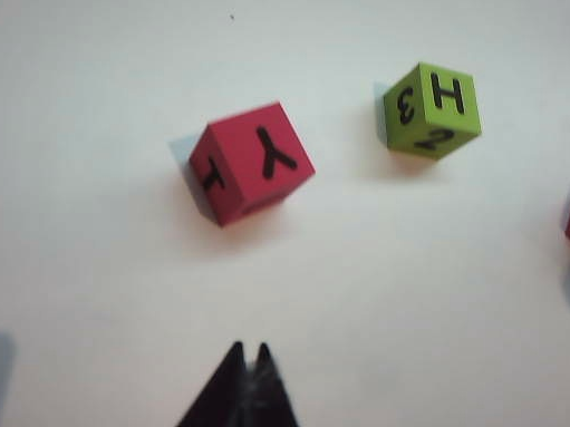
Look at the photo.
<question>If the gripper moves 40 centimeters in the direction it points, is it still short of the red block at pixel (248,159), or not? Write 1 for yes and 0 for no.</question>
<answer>0</answer>
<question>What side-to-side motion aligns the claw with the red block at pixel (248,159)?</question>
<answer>left by 2.1 centimeters</answer>
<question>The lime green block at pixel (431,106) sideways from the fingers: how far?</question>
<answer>right by 10.2 centimeters</answer>
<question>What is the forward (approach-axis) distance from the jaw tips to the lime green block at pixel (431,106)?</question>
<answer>27.5 centimeters</answer>
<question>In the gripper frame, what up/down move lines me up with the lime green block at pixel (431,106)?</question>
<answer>down by 6.3 centimeters</answer>
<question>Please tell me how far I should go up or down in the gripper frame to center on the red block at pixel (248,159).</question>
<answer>down by 5.9 centimeters</answer>
